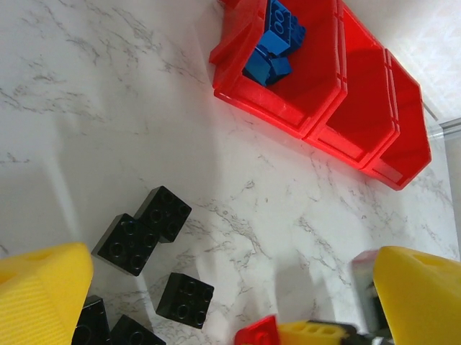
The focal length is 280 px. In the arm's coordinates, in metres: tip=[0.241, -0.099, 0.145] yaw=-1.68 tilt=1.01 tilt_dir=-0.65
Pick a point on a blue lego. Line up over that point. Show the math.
Blue lego: pixel (281, 68)
Spot straight below the gripper: (120, 256)
Offset right in the picture: about 0.147 m
Offset up in the picture: about 0.202 m
Picture right, in the arm's axes = (cos(yaw), sin(yaw)) = (cos(-1.68), sin(-1.68)) = (-0.109, -0.994)
Picture up, in the arm's axes = (-sin(yaw), cos(yaw)) = (0.994, -0.109)
Move = offset right * picture right + offset up * picture up = 0.147 * (-0.109, -0.994) + 0.202 * (0.994, -0.109) = (0.185, -0.168) m
Goal = tip + move = (0.241, -0.099) + (0.185, -0.168) = (0.426, -0.267) m
Length of the move = sqrt(0.185^2 + (-0.168)^2) = 0.250 m
Lined up to begin with (within 0.02 m)? 0.250 >= 0.02, so no
